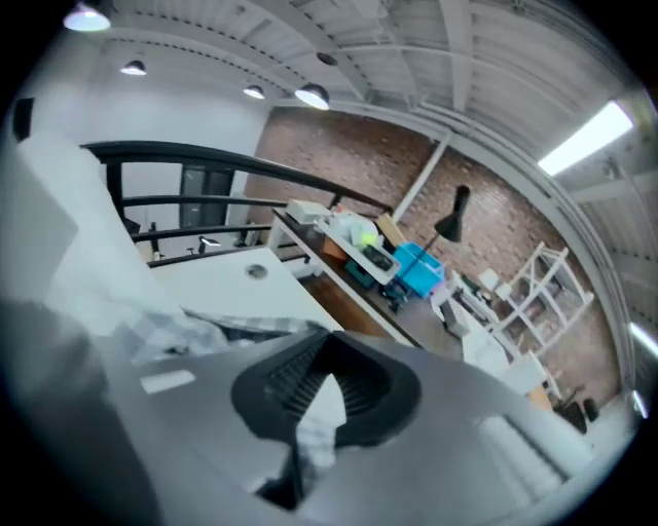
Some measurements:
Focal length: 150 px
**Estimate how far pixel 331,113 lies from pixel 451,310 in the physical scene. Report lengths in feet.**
14.5 feet

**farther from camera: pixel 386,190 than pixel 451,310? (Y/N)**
Y

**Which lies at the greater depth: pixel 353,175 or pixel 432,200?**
pixel 353,175

